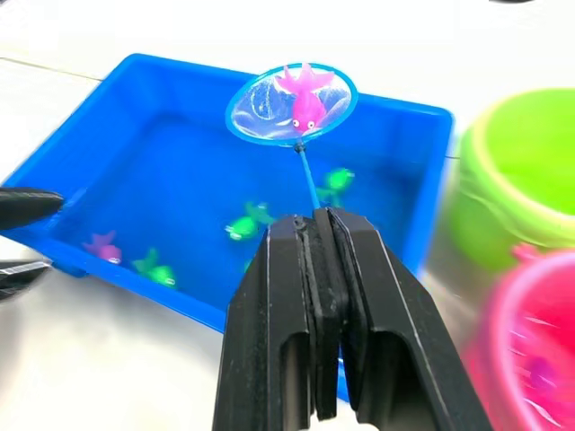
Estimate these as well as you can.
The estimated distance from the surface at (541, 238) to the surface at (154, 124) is 325 mm.
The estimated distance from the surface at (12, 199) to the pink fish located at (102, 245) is 94 mm.
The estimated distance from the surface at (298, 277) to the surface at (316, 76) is 173 mm.
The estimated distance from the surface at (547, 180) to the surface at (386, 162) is 114 mm.
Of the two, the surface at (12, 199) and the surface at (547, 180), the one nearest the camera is the surface at (12, 199).
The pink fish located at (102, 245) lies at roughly 281 mm from the camera.
